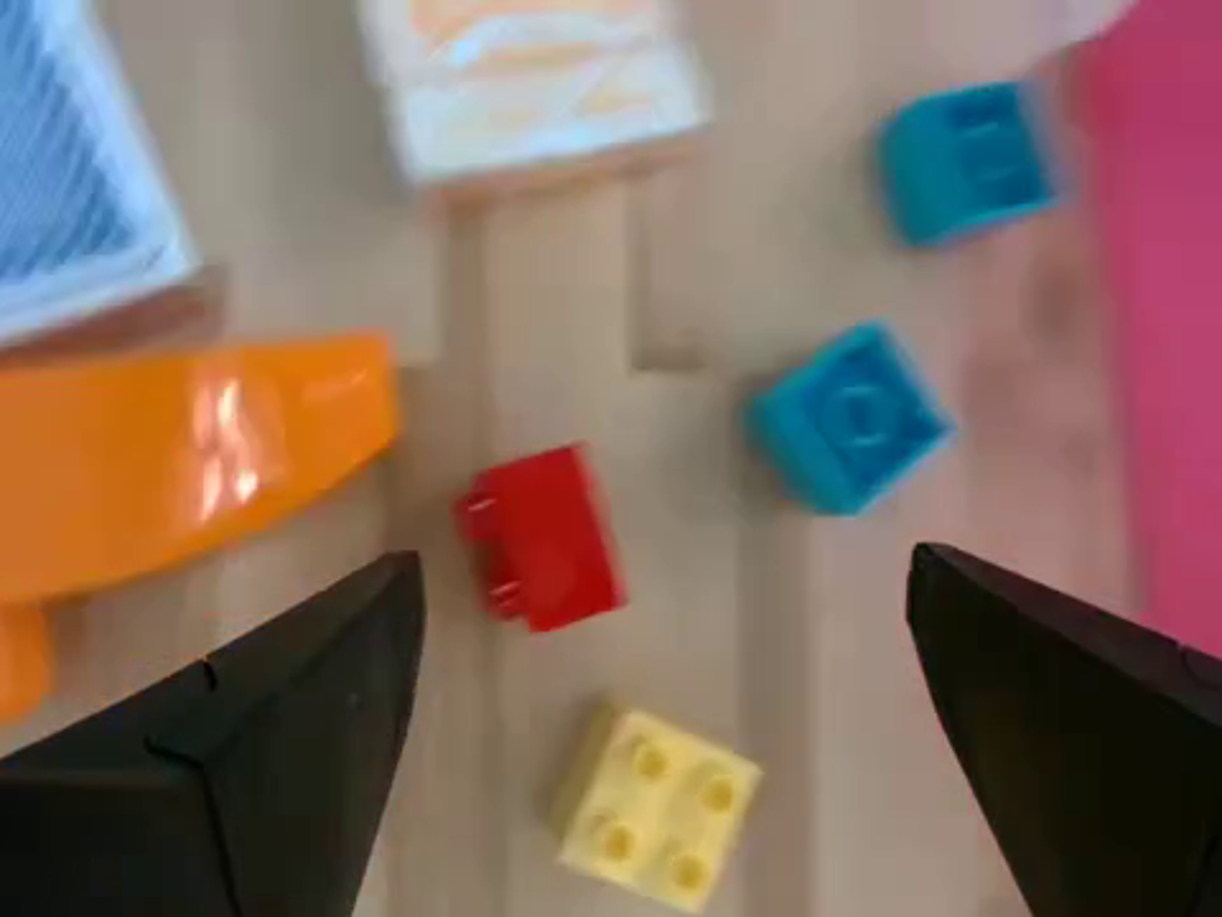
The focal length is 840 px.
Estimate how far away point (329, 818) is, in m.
0.08
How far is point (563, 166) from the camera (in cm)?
17.9
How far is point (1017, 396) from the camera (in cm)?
22.3
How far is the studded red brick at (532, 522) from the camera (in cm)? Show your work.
True span ~ 3.2 cm
Edges: (513, 462), (565, 624)
Apparent span = sqrt((565 - 513)**2 + (624 - 462)**2) = 170 px
Distance = focal length * true span / apparent span = 840 * 3.2 / 170 = 15.8 cm
